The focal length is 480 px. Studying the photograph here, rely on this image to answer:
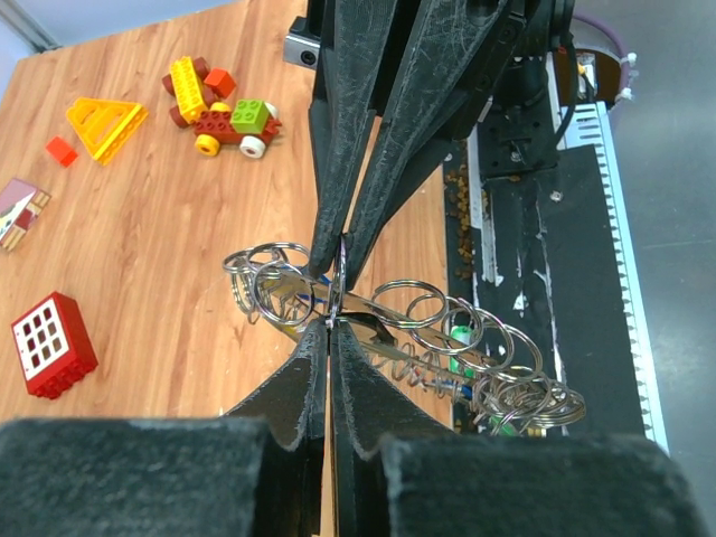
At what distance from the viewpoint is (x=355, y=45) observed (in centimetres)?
12.5

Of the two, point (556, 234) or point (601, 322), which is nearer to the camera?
point (601, 322)

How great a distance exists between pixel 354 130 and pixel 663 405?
1.134 ft

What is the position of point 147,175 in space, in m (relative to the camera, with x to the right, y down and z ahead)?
(-0.266, -0.118, 0.597)

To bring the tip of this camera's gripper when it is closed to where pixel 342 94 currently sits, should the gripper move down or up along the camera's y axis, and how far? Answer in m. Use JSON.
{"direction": "up", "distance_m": 0.065}

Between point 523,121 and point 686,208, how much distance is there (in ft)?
0.524

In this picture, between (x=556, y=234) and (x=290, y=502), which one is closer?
(x=290, y=502)

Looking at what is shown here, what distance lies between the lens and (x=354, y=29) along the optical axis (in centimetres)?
12.5

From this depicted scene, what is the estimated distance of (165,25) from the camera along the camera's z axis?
0.719m

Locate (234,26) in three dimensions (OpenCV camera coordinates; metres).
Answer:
(-0.174, -0.341, 0.672)

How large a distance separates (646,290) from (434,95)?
1.127 feet

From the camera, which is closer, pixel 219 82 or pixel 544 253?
pixel 544 253

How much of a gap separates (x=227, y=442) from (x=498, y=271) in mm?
422

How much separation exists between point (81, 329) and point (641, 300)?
21.42 inches

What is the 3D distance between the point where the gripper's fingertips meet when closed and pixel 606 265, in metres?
0.337

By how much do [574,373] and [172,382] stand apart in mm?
364

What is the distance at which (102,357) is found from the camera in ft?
1.652

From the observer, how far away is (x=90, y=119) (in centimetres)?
65.7

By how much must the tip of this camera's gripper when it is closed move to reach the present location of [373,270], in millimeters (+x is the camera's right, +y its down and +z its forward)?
(23, -17, 316)

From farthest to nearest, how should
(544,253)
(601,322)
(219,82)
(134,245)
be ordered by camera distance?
(219,82) > (134,245) > (544,253) > (601,322)

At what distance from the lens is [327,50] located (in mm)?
162

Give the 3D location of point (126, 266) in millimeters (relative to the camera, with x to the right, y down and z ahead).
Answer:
(-267, -2, 545)

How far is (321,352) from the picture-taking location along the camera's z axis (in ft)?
0.376

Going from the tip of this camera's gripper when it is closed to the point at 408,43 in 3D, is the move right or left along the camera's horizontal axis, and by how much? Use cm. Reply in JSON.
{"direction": "right", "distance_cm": 2.2}

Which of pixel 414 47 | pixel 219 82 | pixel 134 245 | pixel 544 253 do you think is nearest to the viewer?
pixel 414 47

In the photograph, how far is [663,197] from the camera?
0.420 meters

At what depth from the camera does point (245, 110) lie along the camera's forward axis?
533mm
